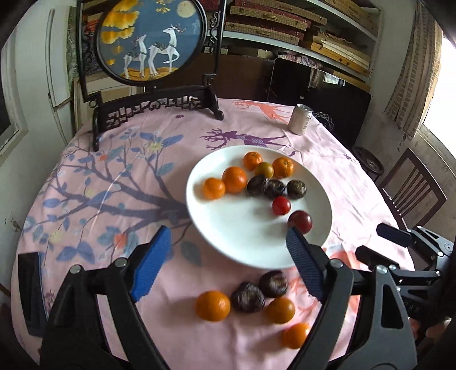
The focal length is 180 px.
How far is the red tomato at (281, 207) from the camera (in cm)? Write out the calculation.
Physical span ≈ 3.1 cm
Endpoints: (281, 196), (281, 215)
Apparent span = 215 − 196 = 19 px
Distance from the camera = focal length × physical span / apparent span = 180 × 3.1 / 19 = 29.4 cm
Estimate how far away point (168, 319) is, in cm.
15.4
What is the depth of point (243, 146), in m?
0.360
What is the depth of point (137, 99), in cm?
39.5
